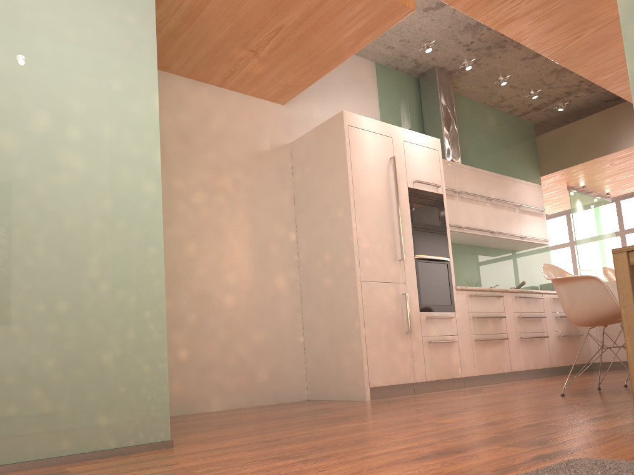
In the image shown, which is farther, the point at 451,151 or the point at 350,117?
the point at 451,151

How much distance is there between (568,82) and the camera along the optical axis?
676cm

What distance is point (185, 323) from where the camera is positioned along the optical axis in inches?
158

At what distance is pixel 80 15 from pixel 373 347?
9.36 feet

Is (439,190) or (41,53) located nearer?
(41,53)

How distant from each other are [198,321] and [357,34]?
239 centimetres

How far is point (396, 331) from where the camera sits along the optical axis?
433cm

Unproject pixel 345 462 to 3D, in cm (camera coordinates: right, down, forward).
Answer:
(8, 67, 158)

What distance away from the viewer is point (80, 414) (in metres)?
2.00

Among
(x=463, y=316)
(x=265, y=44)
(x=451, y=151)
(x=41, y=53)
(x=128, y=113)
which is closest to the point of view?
(x=41, y=53)

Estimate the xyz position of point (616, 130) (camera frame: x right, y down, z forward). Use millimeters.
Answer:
(3684, -1301, 6958)

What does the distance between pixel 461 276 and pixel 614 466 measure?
16.5 feet

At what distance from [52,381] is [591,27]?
15.2 ft

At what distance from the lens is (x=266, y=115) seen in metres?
4.94

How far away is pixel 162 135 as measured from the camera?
4.27m

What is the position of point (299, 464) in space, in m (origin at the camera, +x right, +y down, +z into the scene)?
(-0.05, 0.68, 1.59)

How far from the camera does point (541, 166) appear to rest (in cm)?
770

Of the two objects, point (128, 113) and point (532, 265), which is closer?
point (128, 113)

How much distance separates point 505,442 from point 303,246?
10.4ft

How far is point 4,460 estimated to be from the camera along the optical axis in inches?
71.7

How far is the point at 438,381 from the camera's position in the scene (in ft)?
14.9

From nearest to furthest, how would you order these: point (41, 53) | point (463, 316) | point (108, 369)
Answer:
point (108, 369) < point (41, 53) < point (463, 316)

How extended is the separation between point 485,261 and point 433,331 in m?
2.20
